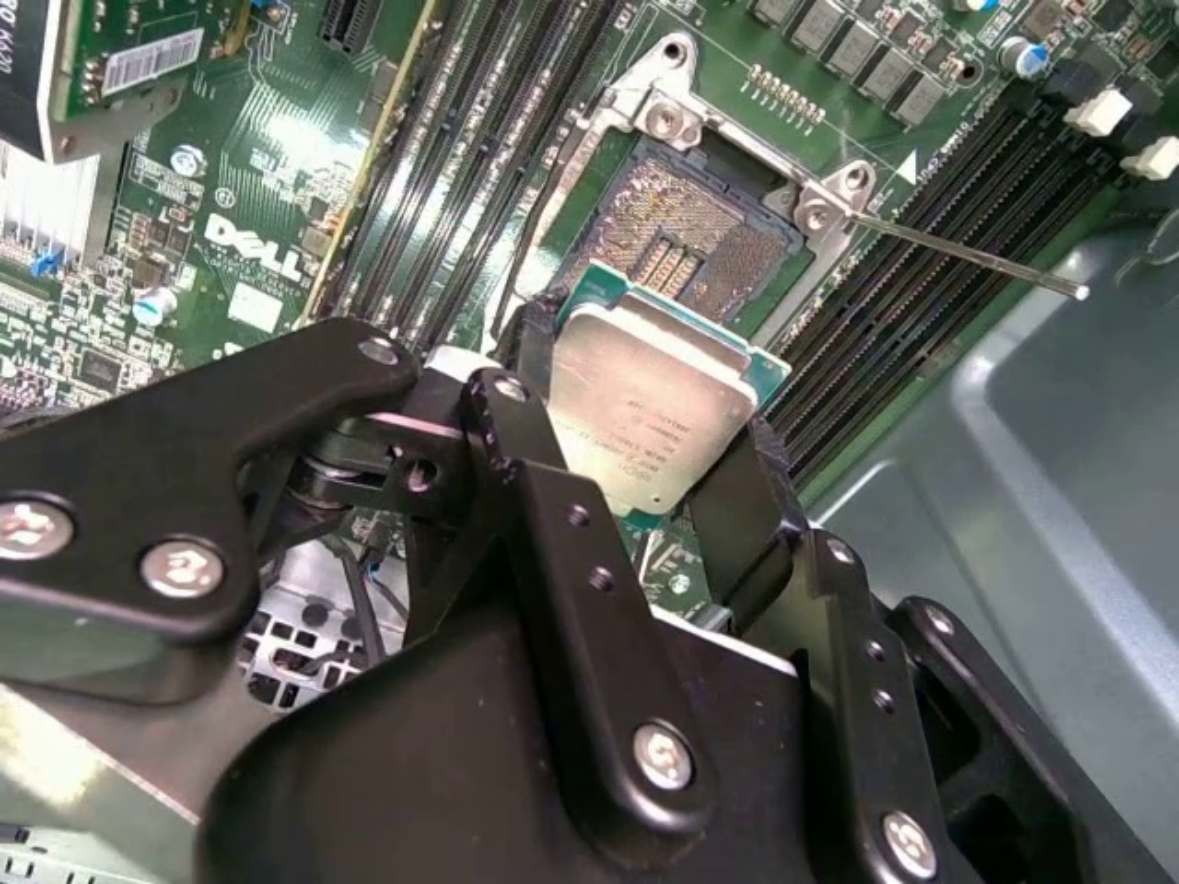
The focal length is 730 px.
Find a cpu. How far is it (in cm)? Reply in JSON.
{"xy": [636, 396], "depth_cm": 14.8}
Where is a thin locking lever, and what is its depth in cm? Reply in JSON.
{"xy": [968, 255], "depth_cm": 14.6}
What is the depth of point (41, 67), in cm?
10.9
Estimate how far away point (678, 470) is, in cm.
15.8
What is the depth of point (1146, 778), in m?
0.132
